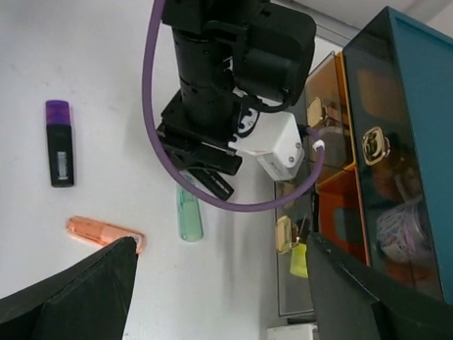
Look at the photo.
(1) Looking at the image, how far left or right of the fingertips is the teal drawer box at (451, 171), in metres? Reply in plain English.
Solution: The side-to-side move that centers the gripper on the teal drawer box is 0.216 metres to the right.
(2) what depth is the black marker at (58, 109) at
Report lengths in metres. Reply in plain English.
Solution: The black marker has a depth from the camera of 0.445 metres.
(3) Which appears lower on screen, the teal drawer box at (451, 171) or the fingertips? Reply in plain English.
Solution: In the photo, the fingertips appear lower than the teal drawer box at (451, 171).
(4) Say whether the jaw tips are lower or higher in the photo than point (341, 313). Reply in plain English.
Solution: The jaw tips are higher in the photo.
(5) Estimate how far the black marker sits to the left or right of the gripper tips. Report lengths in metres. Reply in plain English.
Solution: With respect to the gripper tips, the lateral displacement of the black marker is 0.198 metres to the left.
